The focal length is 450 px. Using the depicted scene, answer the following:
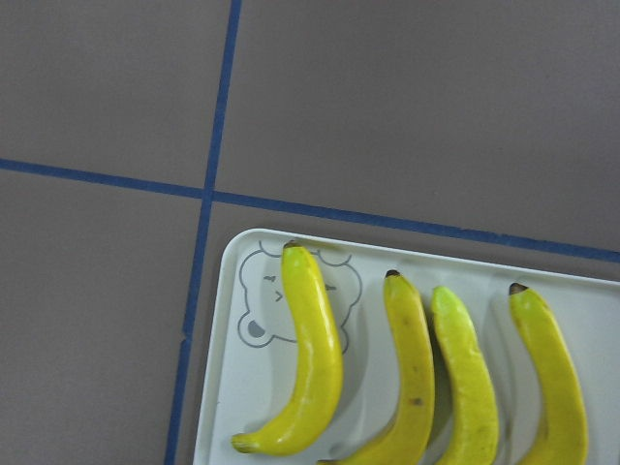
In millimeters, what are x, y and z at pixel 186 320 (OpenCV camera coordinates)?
(-116, 80, 423)

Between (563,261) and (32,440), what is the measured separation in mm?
522

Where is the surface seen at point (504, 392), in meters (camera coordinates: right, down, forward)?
(0.172, 0.140, 0.400)

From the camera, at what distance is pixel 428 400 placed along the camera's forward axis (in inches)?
14.53

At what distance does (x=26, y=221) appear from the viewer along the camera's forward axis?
43.8 centimetres

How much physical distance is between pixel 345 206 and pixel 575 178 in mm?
205

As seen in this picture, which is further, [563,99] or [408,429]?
[563,99]

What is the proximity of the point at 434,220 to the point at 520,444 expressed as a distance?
0.696 ft

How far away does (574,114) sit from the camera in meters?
0.400

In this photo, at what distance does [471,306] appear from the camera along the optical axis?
402 mm

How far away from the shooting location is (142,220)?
42.9cm

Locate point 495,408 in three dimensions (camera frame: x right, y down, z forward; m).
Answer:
(0.153, 0.143, 0.372)

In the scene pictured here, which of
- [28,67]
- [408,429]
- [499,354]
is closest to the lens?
[408,429]

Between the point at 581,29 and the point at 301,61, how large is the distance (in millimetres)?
253

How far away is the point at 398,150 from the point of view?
0.411m

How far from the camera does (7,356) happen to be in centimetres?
43.5

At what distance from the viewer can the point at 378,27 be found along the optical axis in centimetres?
41.6

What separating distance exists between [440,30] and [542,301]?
25.6 cm

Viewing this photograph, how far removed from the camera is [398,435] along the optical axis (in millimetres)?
375

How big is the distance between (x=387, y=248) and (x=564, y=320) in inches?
6.53

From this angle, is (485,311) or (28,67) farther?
(28,67)

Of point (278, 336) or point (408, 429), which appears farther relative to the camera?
point (278, 336)

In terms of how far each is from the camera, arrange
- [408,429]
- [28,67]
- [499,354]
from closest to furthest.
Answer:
[408,429] < [499,354] < [28,67]
